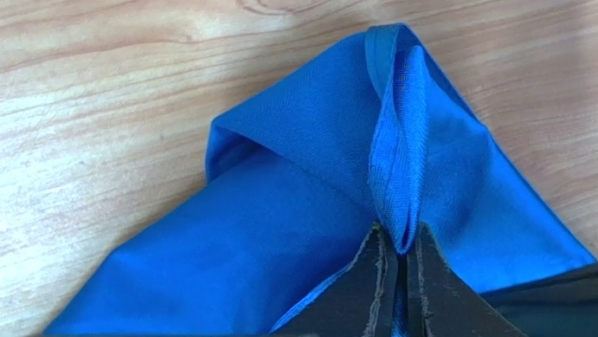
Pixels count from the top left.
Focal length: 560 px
How far into the scene is the napkin at (286, 225), counting from the camera? (Unit: centimeters) Format: JSON
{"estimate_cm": 19.5}

Let me know whether the point at (345, 306) is farther from the camera than 6cm. Format: JSON
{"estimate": true}

Is distance camera to the point at (244, 159) smaller than 10cm? Format: JSON
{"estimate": false}

I want to know how far the point at (53, 145) is from the camera. (Unit: centimeters) Format: JSON
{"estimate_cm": 18.4}

Estimate depth: the point at (56, 269). (Unit: centimeters) Format: JSON
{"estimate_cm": 19.3}

